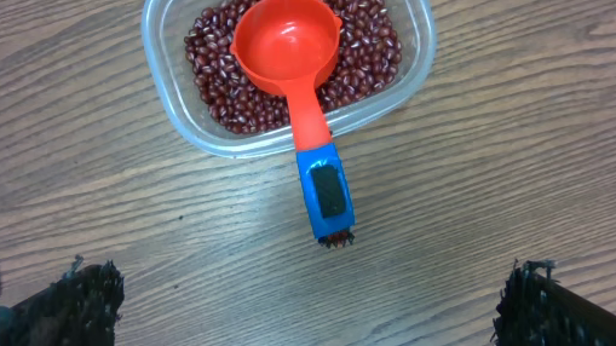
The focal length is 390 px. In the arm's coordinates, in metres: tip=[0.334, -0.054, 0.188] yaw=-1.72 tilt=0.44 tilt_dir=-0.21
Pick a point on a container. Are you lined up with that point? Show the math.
Container: pixel (161, 13)
Going straight down, the gripper lands at: (309, 218)
Error right in the picture ≈ -0.084 m
Error up in the picture ≈ 0.111 m
Picture right, in the arm's axes = (cos(yaw), sin(yaw)) = (cos(-1.72), sin(-1.72)) = (-0.149, -0.989)
Picture up, in the arm's axes = (-sin(yaw), cos(yaw)) = (0.989, -0.149)
Move = error right × picture right + error up × picture up = -0.084 × (-0.149, -0.989) + 0.111 × (0.989, -0.149) = (0.122, 0.067) m
New position = tip + move = (0.334, -0.054) + (0.122, 0.067) = (0.456, 0.013) m
Length of the move = √(0.122² + 0.067²) = 0.139 m
Lined up (within 0.02 m)? 0.139 ≥ 0.02, so no
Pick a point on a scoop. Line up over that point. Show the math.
Scoop: pixel (283, 45)
Going straight down, the gripper lands at: (309, 218)
Error right in the picture ≈ -0.017 m
Error up in the picture ≈ 0.103 m
Picture right, in the arm's axes = (cos(yaw), sin(yaw)) = (cos(-1.72), sin(-1.72)) = (-0.149, -0.989)
Picture up, in the arm's axes = (-sin(yaw), cos(yaw)) = (0.989, -0.149)
Move = error right × picture right + error up × picture up = -0.017 × (-0.149, -0.989) + 0.103 × (0.989, -0.149) = (0.104, 0.001) m
New position = tip + move = (0.334, -0.054) + (0.104, 0.001) = (0.438, -0.053) m
Length of the move = √(0.104² + 0.001²) = 0.104 m
Already lined up (within 0.02 m)? 0.104 ≥ 0.02, so no
